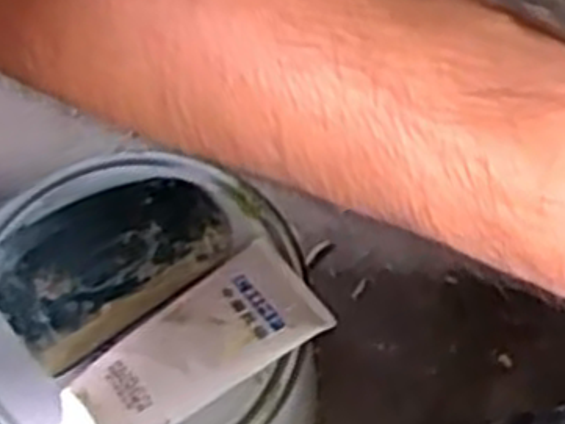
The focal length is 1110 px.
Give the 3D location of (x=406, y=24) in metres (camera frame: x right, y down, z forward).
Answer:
(0.023, -0.035, 0.205)

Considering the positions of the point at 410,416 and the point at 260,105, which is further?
the point at 410,416

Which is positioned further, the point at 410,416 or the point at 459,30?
the point at 410,416

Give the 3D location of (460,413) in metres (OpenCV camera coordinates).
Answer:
(0.098, 0.110, 0.607)

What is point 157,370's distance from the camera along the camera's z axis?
1.504ft

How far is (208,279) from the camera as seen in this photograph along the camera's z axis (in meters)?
0.483

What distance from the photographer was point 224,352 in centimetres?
46.4

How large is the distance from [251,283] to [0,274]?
0.111 meters

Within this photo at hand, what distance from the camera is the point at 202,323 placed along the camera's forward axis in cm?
46.9

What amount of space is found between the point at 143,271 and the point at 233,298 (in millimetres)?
46

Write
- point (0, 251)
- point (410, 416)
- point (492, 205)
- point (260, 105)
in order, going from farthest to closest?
1. point (410, 416)
2. point (0, 251)
3. point (260, 105)
4. point (492, 205)

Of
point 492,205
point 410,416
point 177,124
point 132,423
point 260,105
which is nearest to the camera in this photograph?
point 492,205

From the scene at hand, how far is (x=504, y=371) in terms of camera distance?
0.606 meters

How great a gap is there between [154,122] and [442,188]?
84 mm

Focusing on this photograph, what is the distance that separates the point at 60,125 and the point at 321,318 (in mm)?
288

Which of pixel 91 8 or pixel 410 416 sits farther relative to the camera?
pixel 410 416

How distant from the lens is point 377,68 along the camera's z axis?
20.1 centimetres

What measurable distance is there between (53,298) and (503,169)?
34.3 cm

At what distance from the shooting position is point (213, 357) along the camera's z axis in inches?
18.21

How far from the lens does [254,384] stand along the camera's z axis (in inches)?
18.72

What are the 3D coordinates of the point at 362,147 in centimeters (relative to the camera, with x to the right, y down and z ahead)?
(1.5, -1.2, 20.3)

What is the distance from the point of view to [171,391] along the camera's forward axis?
45.5 cm
